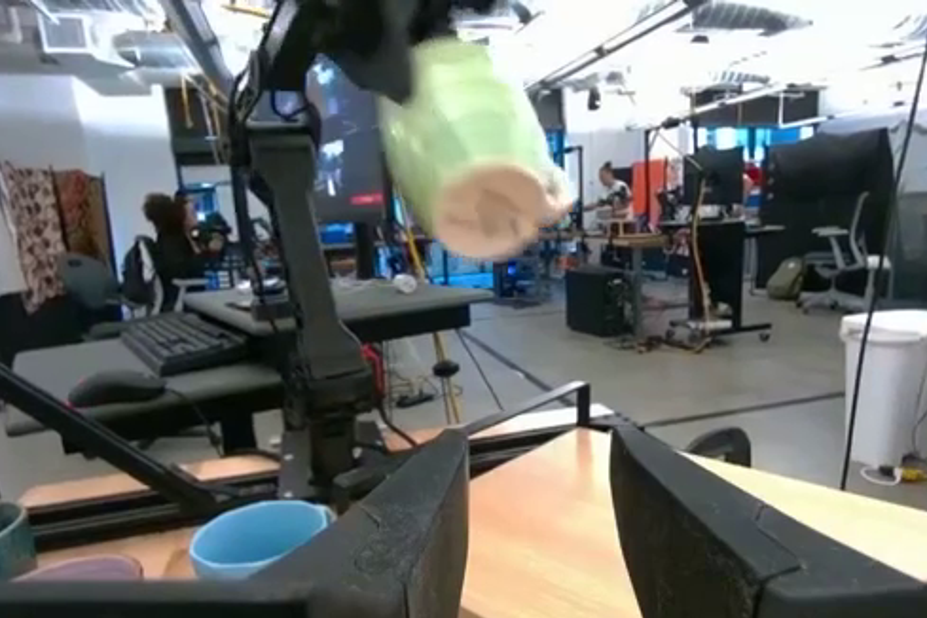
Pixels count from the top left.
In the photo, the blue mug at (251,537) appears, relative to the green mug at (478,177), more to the left.
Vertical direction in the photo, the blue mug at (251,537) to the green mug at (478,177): up.
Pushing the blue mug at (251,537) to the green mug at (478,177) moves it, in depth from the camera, closer
